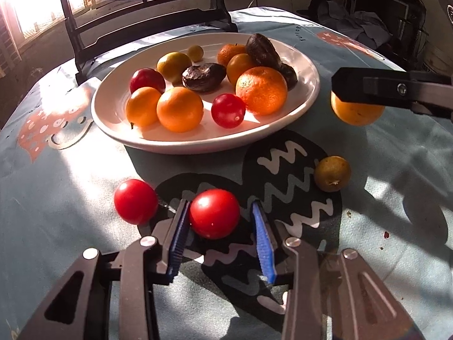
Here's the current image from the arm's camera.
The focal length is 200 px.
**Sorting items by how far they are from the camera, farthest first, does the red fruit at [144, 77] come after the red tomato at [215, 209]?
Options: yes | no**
no

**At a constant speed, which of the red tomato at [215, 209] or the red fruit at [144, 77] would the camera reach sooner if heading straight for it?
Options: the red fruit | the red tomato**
the red tomato

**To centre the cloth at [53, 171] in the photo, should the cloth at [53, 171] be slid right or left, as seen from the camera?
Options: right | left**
right

